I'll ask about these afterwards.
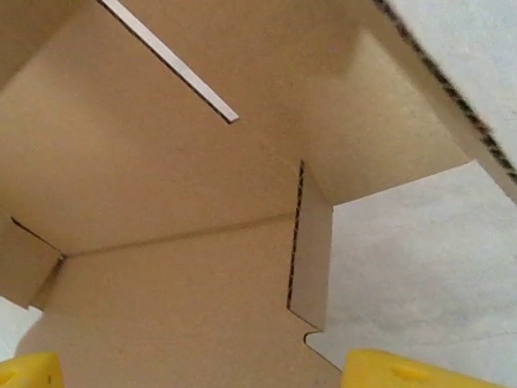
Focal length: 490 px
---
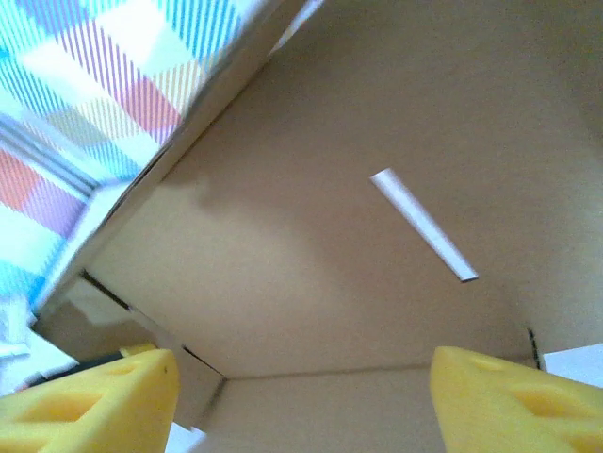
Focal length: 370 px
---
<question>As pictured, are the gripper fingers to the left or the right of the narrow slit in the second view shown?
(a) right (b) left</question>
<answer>b</answer>
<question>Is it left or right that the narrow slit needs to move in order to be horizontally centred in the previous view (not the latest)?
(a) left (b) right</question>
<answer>b</answer>
